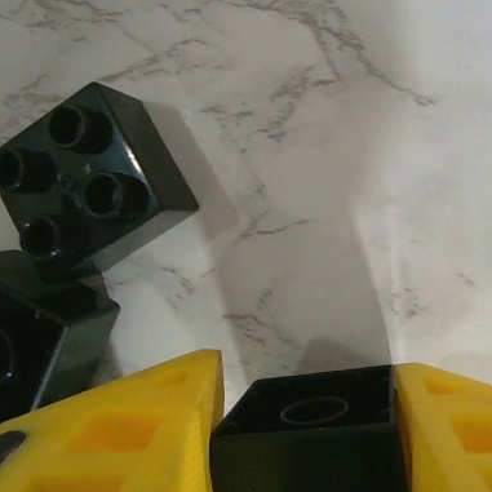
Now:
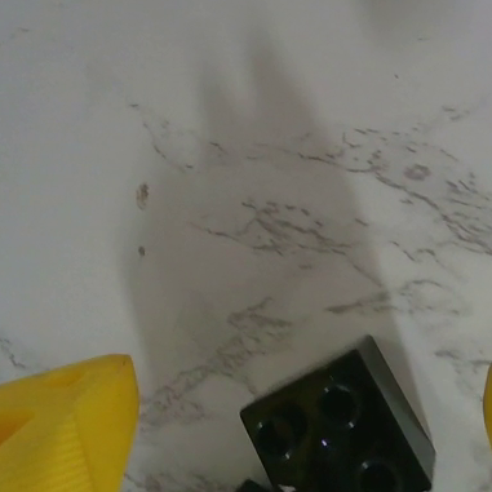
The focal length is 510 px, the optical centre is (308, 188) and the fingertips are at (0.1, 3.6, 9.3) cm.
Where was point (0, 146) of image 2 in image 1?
out of view
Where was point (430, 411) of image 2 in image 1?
[196, 167]
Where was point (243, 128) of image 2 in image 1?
out of view
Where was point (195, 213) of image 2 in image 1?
out of view
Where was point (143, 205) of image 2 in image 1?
out of view
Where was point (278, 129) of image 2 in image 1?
out of view
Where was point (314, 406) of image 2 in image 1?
[46, 130]
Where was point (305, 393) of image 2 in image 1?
[41, 123]
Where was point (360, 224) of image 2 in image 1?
out of view
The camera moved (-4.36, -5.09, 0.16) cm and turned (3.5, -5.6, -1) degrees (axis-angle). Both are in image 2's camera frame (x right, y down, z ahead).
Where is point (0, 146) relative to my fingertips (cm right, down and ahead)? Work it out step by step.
Match in image 1: out of view, so can't triangulate
Depth by eye ≈ 16.5 cm
Right of the camera = (x - centre x) × depth / focal length = (0 - 308) × 16.5 / 510 = -10.0 cm
Down from the camera = (y - centre y) × depth / focal length = (146 - 188) × 16.5 / 510 = -1.4 cm
From the fingertips = (right, down, depth) - fingertips = (-10.0, -1.4, 16.5) - (0.1, 3.6, 9.3) = (-10.1, -5.0, 7.2) cm
Would closing now pinch that exact spot? no
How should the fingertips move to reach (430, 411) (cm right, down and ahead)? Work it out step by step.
Match in image 1: (196, 167)
Lens distortion: small
Without the rotation = (196, 167) rotated by (-3.5, 5.6, 1) degrees = (247, 197)
Disparity in y = 197 - 411 = -214 px
Pixels from centre = 197 - 188 = 9 px
Depth = (focal length × move down - pixels from centre × move ahead) / disparity = (510 × (-5.09) - 9 × 0.16) / (-214) = (-2595.9 - 1.44) / (-214) = -2597.34 / (-214) = 12.1 cm
Right of the camera = (x - centre x) × depth / focal length = (430 - 308) × 12.1 / 510 = 2.9 cm
Down from the camera = (y - centre y) × depth / focal length = (411 - 188) × 12.1 / 510 = 5.3 cm
From the fingertips = (right, down, depth) - fingertips = (2.9, 5.3, 12.1) - (0.1, 3.6, 9.3) = (2.8, 1.7, 2.8) cm
Would closing now pinch that exact spot? no
